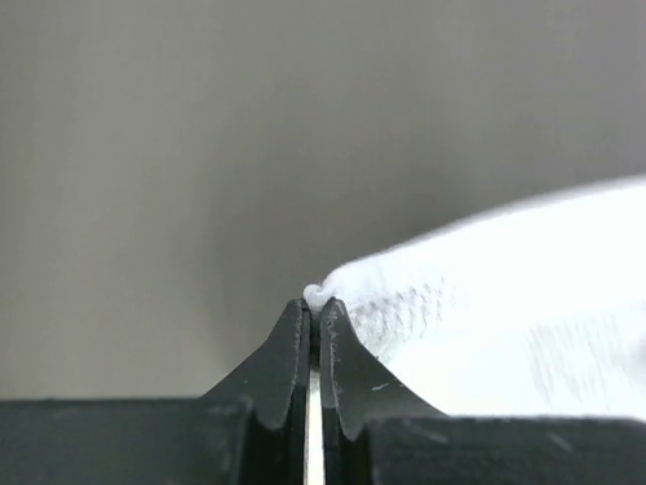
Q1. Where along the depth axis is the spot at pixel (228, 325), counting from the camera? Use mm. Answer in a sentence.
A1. From the lens, the spot at pixel (228, 325) is about 369 millimetres away.

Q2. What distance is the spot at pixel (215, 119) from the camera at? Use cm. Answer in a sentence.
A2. The spot at pixel (215, 119) has a depth from the camera of 38.7 centimetres.

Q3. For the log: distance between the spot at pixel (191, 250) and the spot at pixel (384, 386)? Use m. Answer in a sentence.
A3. The Euclidean distance from the spot at pixel (191, 250) to the spot at pixel (384, 386) measures 0.306 metres.

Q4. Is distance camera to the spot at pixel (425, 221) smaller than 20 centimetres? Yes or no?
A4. no

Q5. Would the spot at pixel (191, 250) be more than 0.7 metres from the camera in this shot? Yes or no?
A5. no

